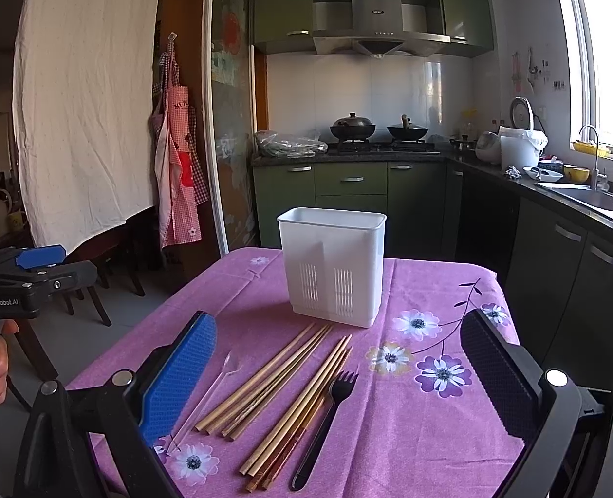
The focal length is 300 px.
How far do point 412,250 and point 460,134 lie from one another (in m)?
1.067

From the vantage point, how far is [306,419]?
0.940ft

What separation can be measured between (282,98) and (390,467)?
2.433m

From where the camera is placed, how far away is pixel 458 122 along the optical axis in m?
2.104

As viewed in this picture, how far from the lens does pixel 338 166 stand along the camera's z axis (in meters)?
1.848

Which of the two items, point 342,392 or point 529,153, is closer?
point 342,392

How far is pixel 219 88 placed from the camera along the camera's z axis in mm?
1381

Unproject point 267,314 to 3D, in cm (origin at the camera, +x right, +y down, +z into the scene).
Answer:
(-6.4, 10.7, 48.1)

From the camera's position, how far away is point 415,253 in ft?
6.722

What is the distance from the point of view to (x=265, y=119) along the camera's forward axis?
2.228 meters

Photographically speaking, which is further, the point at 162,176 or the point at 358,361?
the point at 162,176

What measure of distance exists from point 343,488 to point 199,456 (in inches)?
5.77

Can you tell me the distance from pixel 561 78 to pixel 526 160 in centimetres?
64.7

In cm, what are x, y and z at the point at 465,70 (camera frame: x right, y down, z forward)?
(130.4, -149.1, 191.8)

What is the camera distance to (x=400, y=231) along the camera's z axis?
198.8 centimetres

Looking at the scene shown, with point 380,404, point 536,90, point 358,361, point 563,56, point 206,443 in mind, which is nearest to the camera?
point 206,443

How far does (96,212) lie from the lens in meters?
0.945

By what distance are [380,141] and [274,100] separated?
0.921 meters

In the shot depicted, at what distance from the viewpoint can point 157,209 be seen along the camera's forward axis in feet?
4.424

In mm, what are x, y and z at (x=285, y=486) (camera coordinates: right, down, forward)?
(-25, 220, 213)

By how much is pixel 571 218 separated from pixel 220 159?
1.528 metres

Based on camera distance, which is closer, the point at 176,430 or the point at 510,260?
the point at 176,430

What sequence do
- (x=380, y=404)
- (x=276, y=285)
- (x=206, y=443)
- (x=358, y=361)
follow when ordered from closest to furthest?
(x=206, y=443)
(x=380, y=404)
(x=358, y=361)
(x=276, y=285)
